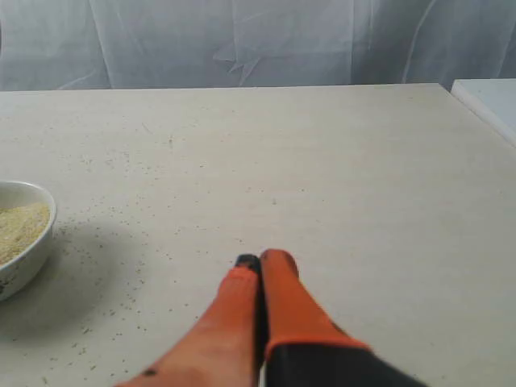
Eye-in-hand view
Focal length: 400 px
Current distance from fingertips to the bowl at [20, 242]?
27.6 cm, roughly.
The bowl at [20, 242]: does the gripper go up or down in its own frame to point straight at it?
Go down.
